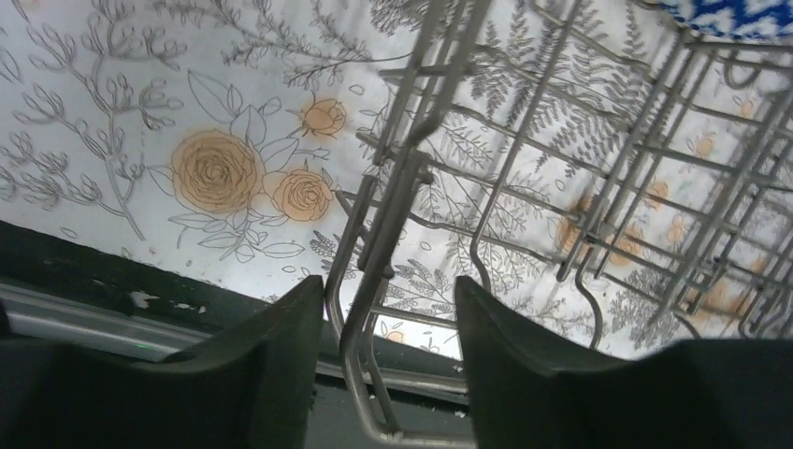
The distance separating the patterned bowl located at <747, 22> from the fingertips is 18.8 centimeters.
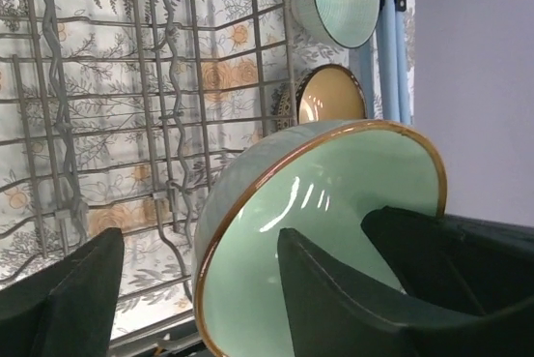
The distance separating the pale green bowl located at <333, 169> from the fingertips is 7.7 centimeters.
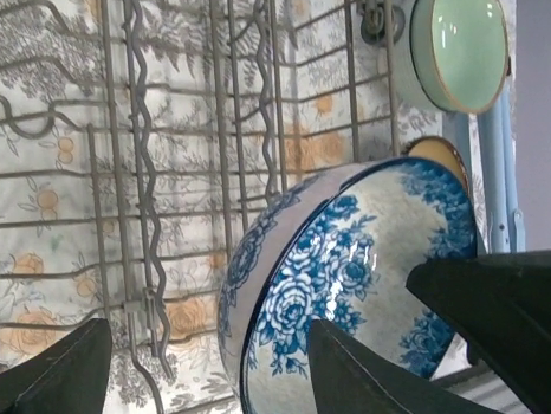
The distance separating the green bowl located at <458, 17> from the fingertips is 43.4 centimeters.
